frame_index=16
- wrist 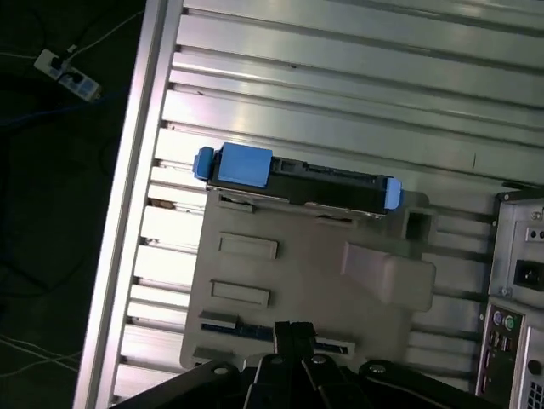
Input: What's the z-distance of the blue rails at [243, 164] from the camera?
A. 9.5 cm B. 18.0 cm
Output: B
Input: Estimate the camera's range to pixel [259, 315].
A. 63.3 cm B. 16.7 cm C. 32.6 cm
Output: C
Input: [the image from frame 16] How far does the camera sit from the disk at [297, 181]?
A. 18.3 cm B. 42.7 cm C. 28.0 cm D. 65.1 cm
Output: A
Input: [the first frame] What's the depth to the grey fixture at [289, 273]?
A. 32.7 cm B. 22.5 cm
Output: A
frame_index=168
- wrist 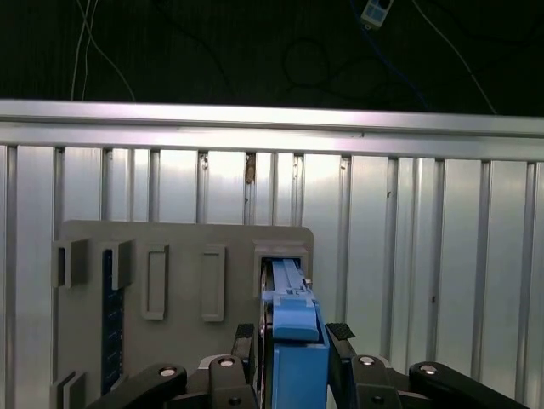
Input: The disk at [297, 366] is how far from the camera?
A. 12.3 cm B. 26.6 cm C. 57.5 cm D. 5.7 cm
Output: A
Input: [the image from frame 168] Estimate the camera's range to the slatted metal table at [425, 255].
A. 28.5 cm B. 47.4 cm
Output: A
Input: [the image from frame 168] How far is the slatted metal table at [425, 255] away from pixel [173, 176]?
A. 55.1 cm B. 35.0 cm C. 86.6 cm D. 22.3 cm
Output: D
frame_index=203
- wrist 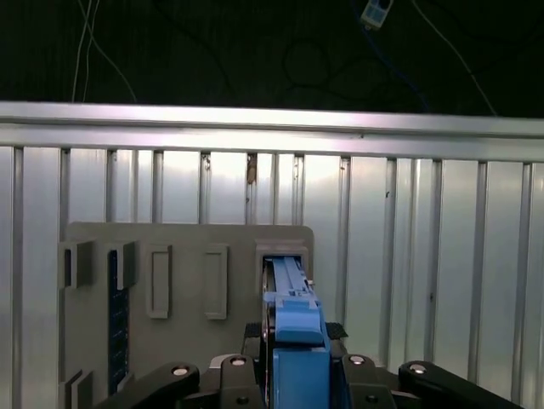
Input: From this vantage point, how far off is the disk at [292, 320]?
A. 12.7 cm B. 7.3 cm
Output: A
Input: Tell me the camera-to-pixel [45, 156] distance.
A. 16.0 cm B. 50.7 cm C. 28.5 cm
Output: C
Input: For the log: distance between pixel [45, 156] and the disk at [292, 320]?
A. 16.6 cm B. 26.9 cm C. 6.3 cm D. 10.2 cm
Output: B
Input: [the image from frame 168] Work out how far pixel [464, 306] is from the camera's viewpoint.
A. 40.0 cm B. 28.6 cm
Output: B
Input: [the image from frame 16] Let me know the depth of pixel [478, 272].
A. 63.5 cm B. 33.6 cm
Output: B
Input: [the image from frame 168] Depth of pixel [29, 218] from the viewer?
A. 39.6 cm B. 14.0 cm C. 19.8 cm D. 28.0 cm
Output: D
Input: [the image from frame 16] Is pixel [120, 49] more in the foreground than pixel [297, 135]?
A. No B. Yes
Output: A
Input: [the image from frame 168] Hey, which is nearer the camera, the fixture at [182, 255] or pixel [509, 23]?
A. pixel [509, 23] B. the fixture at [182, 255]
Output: B
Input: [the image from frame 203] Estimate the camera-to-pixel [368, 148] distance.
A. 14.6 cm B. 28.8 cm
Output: B
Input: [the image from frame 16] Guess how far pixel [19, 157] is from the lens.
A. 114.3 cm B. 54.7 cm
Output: A
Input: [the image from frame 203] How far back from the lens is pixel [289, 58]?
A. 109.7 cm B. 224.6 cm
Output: A
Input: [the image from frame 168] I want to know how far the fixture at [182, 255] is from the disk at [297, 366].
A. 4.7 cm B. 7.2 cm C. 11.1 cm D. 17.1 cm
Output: D
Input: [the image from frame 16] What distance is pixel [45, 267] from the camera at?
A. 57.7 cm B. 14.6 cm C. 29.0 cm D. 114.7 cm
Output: D
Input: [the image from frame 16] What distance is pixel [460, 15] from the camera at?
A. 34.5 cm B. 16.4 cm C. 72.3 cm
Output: A
